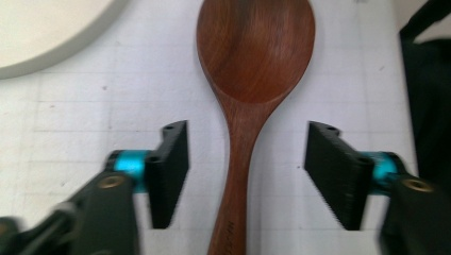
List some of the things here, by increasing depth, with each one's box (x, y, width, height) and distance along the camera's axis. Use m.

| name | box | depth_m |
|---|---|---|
| brown wooden spoon | [197, 0, 118, 255] | 0.141 |
| white plate | [0, 0, 129, 79] | 0.145 |

